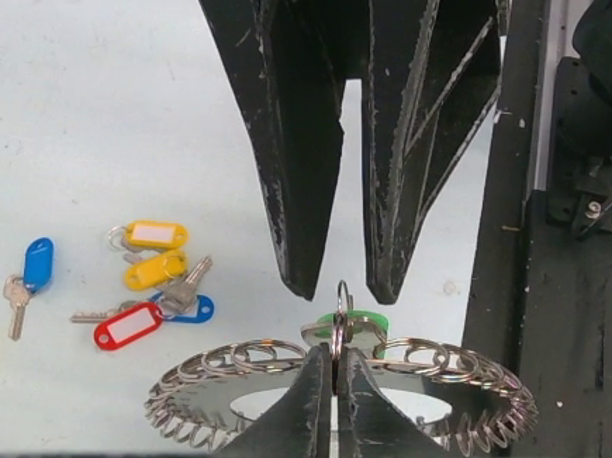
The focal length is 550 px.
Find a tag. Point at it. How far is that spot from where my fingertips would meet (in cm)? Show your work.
Where the fingertips would meet: at (334, 360), depth ≈ 14.9 cm
Tag: at (141, 319), depth ≈ 38.7 cm
Ahead = object depth - fingertip depth = 38.7 - 14.9 = 23.8 cm
Right of the fingertips ≈ -13.9 cm
Down from the fingertips ≈ 0.0 cm
Total distance = sqrt(ahead^2 + right^2 + down^2) = sqrt(23.8^2 + (-13.9)^2 + 0.0^2) = 27.6 cm
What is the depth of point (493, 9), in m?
0.15
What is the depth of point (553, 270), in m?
0.43
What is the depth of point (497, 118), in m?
0.52
